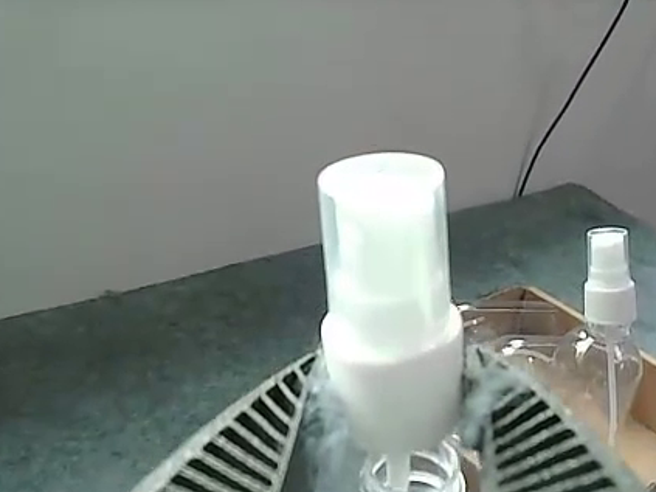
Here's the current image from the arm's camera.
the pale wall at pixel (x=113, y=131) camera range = 46 cm
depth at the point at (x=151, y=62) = 46 cm
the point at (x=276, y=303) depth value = 51 cm
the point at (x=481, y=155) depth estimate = 66 cm
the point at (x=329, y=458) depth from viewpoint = 12 cm
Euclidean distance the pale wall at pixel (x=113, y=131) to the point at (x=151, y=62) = 5 cm
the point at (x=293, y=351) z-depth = 46 cm
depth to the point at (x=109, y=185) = 48 cm
